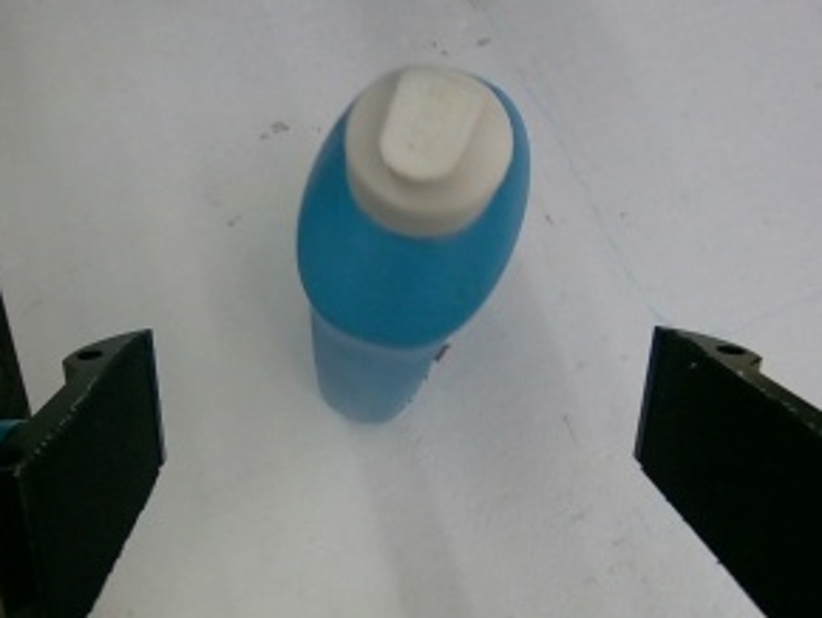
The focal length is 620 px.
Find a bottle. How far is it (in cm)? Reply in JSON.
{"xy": [420, 177], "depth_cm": 10.9}
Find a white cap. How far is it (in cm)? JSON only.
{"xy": [429, 123], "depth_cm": 10.8}
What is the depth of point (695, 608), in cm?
27.0
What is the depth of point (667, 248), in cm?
31.3
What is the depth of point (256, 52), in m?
0.346
